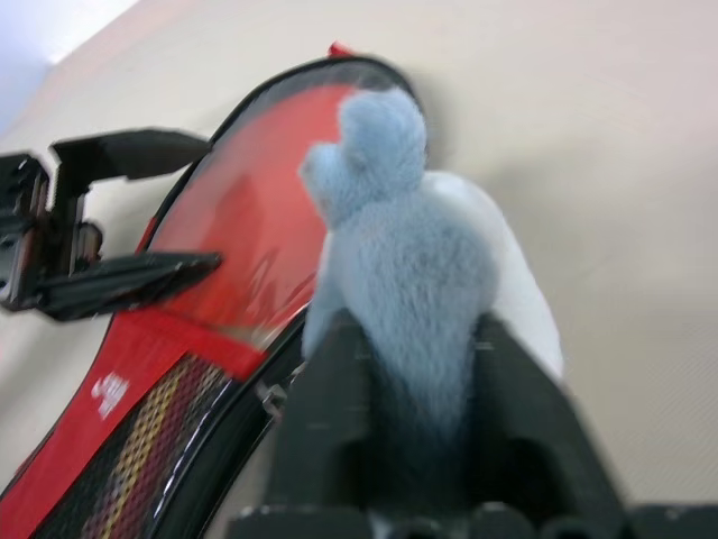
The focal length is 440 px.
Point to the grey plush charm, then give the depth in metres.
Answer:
(398, 240), 0.077 metres

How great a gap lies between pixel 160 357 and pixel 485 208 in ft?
0.46

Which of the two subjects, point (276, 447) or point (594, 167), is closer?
point (276, 447)

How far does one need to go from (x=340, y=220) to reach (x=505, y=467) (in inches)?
2.05

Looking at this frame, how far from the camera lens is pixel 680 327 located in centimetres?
11.2

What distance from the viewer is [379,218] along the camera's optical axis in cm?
8.4

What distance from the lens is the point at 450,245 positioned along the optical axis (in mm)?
75

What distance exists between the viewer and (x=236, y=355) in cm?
14.8

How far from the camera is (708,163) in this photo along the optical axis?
0.13 meters

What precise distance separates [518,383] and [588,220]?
97mm

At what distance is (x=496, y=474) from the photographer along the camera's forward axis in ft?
0.21

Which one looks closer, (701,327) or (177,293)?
(701,327)

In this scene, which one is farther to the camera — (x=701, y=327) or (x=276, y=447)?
(x=701, y=327)

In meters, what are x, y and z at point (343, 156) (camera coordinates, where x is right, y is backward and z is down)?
(-0.002, -0.090, -0.023)

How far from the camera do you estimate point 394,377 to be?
2.79 inches

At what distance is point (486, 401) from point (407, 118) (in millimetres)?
56

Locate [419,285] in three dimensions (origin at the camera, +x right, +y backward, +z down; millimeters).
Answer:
(11, -72, 3)

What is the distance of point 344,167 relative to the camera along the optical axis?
0.293 feet
